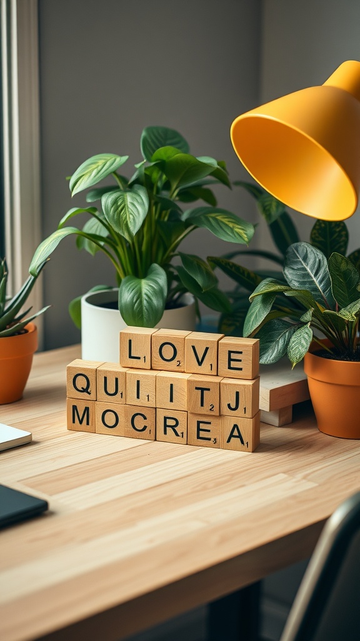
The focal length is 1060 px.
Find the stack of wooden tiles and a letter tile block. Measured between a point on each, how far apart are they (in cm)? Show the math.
Stack of wooden tiles: pixel (170, 390), depth ≈ 121.9 cm
Letter tile block: pixel (169, 350), depth ≈ 122.9 cm
Offset across the image ≈ 4.6 cm
Depth offset = 122.9 − 121.9 = 1.0 cm
Total distance = √(offset across the image² + depth offset²) = √(4.6² + 1.0²) = 4.7 cm
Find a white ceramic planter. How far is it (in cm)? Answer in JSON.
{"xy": [113, 322], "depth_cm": 136.4}
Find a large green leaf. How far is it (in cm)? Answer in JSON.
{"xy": [221, 223], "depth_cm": 134.0}
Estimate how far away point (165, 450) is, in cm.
120.5
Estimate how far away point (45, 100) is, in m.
1.524
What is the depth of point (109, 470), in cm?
114.5
